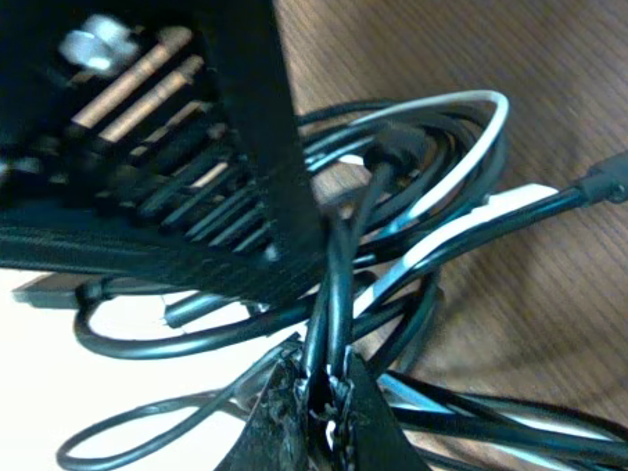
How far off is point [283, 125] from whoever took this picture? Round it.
0.06 meters

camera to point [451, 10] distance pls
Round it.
0.18 meters

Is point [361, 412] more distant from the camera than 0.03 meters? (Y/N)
Y

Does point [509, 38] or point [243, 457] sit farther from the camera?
Point [509, 38]

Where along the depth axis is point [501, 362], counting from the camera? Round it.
0.16 meters

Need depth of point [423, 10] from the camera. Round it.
0.19 meters

